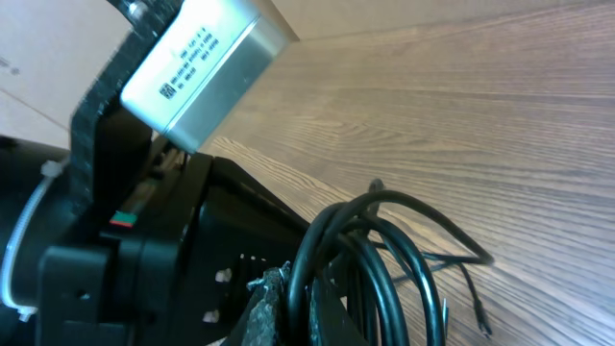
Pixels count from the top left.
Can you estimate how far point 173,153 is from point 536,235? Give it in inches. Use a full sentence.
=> Going straight from point 536,235 to point 173,153 covers 13.3 in.
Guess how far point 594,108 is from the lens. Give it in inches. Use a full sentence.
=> Point 594,108 has a depth from the camera of 13.3 in.
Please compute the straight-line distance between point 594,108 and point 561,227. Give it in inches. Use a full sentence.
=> A straight line from point 594,108 to point 561,227 would be 5.8 in long.
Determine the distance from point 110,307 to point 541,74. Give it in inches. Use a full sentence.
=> The direct distance between point 110,307 and point 541,74 works out to 19.8 in.
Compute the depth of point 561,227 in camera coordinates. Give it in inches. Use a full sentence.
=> The camera is separated from point 561,227 by 11.6 in.
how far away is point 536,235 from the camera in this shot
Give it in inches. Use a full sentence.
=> The depth of point 536,235 is 11.9 in.
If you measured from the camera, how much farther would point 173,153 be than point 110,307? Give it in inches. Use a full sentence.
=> Subtracting the depth of point 110,307 from that of point 173,153 gives 2.0 in.
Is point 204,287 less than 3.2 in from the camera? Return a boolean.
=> False
